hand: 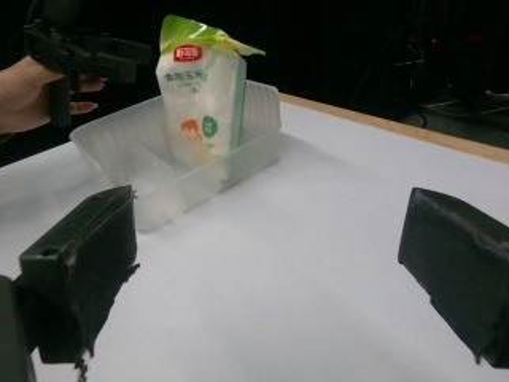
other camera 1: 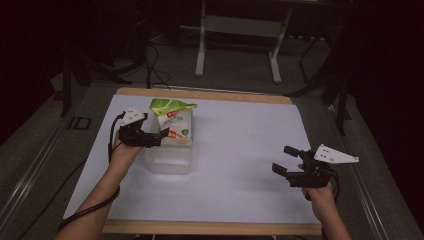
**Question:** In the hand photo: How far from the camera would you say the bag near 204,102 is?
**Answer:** 0.40 m

